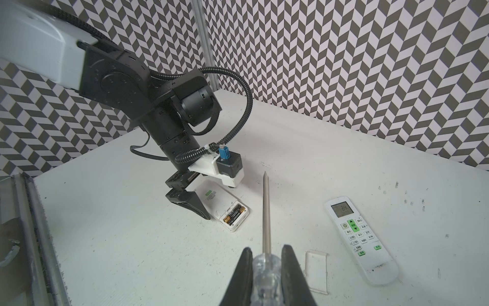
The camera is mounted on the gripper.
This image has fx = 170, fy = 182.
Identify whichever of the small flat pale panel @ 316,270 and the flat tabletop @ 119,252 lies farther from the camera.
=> It's the flat tabletop.
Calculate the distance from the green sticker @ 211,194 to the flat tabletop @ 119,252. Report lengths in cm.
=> Roughly 19.1 cm.
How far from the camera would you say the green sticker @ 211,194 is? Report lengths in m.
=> Depth: 0.396 m.
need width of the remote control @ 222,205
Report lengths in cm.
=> roughly 6.1 cm
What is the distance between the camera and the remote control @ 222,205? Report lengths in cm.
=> About 37.2 cm from the camera.
